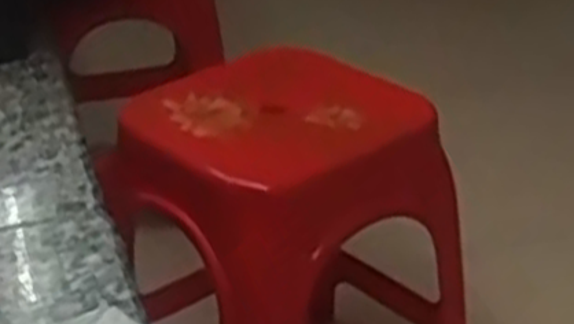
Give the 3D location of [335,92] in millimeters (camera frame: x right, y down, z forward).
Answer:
(57, -82, 1306)

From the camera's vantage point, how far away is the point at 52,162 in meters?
0.650

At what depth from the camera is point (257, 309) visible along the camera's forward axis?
45.36 inches

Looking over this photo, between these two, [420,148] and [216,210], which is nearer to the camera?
[216,210]

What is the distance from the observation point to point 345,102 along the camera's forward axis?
1295 millimetres

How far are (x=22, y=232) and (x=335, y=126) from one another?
0.729 meters

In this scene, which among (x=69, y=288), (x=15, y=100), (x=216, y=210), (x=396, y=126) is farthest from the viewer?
(x=396, y=126)

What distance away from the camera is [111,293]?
0.506m

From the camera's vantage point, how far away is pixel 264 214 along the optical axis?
1138 millimetres

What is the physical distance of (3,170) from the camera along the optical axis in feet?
2.089

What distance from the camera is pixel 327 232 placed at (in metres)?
1.199

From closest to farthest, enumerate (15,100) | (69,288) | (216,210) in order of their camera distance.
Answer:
(69,288) < (15,100) < (216,210)

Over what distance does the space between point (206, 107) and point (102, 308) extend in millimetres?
836

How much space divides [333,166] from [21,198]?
63.9cm

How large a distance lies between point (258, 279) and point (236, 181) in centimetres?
10.9

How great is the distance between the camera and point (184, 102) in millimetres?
1319

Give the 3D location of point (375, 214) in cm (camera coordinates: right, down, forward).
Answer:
(10.1, 6.1, 124.8)

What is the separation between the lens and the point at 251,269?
113.6 cm

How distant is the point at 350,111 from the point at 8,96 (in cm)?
60.3

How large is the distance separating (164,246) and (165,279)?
6.8cm

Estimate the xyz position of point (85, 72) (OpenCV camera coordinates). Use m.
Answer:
(-0.394, -0.177, 2.102)

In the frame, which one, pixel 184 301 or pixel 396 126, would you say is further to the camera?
pixel 184 301

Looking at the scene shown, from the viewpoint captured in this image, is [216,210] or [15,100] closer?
[15,100]
